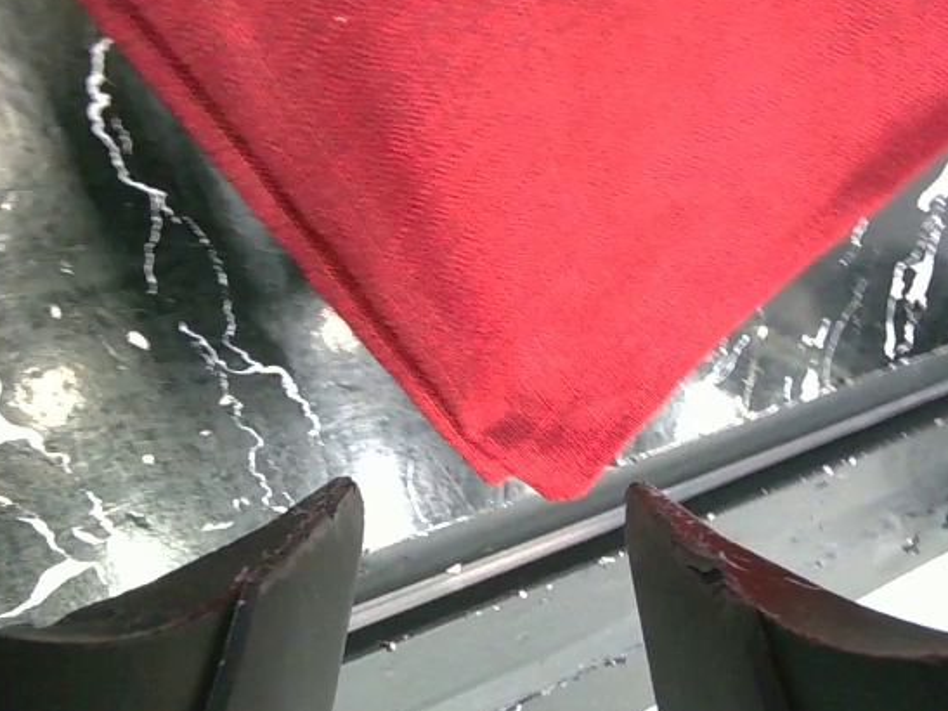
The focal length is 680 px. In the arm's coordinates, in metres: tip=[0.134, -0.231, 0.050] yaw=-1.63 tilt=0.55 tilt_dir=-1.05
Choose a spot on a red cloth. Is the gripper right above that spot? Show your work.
Red cloth: pixel (541, 188)
Going straight down, the gripper lands at: (440, 421)
Gap right in the picture ≈ 0.028 m
Gap up in the picture ≈ 0.056 m
Picture right, in the arm's axes = (cos(yaw), sin(yaw)) = (cos(-1.63), sin(-1.63)) = (-0.059, -0.998)
Picture up, in the arm's axes = (-sin(yaw), cos(yaw)) = (0.998, -0.059)
Move = gap right × picture right + gap up × picture up = 0.028 × (-0.059, -0.998) + 0.056 × (0.998, -0.059) = (0.054, -0.031) m
Target = tip + move = (0.134, -0.231) + (0.054, -0.031) = (0.188, -0.262) m
Length of the move = √(0.054² + (-0.031)²) = 0.062 m
Lined up (within 0.02 m)? 0.062 ≥ 0.02, so no
